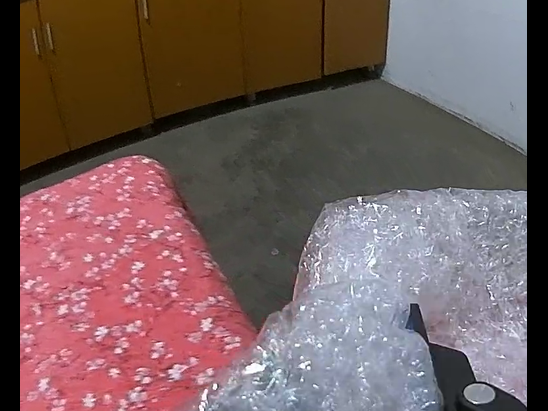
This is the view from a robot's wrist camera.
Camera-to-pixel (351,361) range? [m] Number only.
0.08
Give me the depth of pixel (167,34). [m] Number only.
1.44
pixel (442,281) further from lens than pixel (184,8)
No
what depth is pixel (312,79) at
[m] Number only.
1.82
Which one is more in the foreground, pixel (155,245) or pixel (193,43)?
pixel (155,245)
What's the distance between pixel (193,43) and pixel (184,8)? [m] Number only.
0.15
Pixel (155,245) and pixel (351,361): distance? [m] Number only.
0.28
